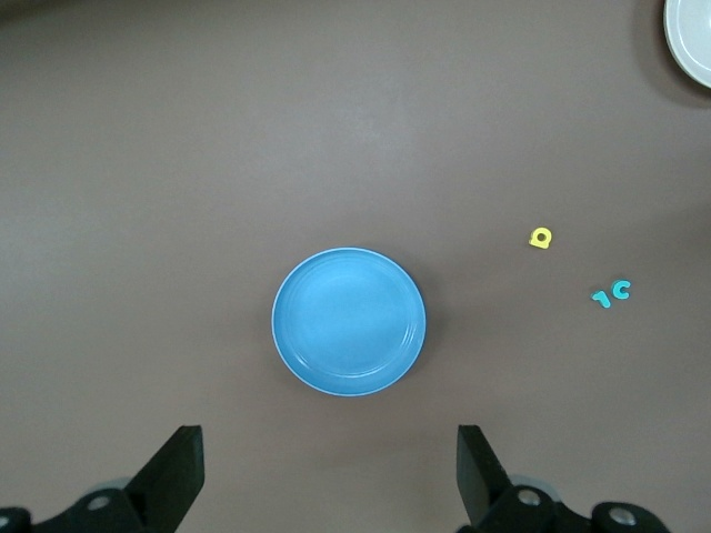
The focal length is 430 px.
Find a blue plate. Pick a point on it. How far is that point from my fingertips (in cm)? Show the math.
Where the fingertips would meet: pixel (331, 434), depth ≈ 16.4 cm
Blue plate: pixel (349, 308), depth ≈ 57.0 cm
Ahead = object depth − fingertip depth = 57.0 − 16.4 = 40.6 cm
Right of the fingertips ≈ -0.2 cm
Down from the fingertips ≈ -1.4 cm
Straight-line distance = √(ahead² + right² + down²) = √(40.6² + (-0.2)² + (-1.4)²) = 40.6 cm
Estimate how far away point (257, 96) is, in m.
0.533
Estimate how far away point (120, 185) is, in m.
0.555
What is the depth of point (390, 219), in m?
0.554
